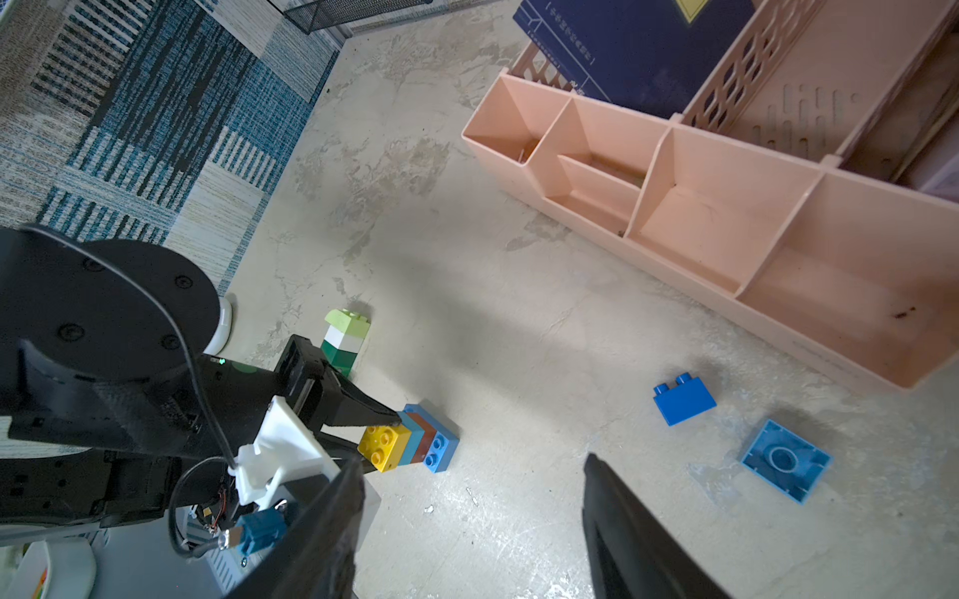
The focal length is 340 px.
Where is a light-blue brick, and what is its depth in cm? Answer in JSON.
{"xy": [786, 460], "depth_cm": 20.2}
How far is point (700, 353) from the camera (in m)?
0.26
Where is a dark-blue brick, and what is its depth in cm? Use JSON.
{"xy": [684, 400], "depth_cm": 22.6}
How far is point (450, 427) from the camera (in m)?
0.34
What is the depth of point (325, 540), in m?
0.07
